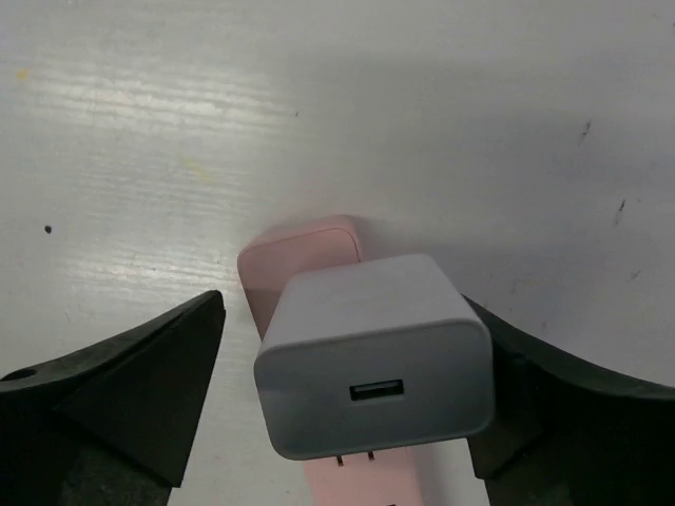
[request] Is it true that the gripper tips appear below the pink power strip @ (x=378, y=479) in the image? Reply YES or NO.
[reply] NO.
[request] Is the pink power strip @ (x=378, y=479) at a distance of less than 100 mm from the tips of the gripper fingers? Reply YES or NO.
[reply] YES
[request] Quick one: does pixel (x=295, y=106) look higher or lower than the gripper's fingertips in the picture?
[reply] Pixel (x=295, y=106) is higher in the picture.
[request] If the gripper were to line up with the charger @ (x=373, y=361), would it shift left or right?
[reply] In the photo, the charger @ (x=373, y=361) is found to the right of the gripper.
